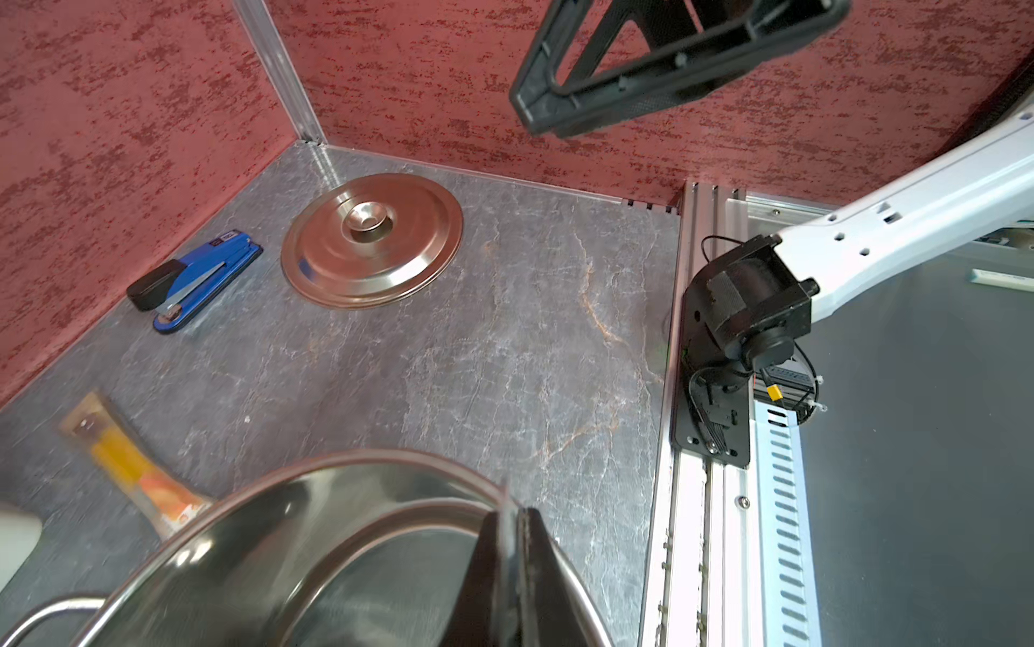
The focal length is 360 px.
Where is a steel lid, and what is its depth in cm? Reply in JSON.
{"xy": [371, 241], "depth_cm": 51.4}
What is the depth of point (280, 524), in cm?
21.3
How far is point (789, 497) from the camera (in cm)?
33.5
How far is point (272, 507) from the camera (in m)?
0.204
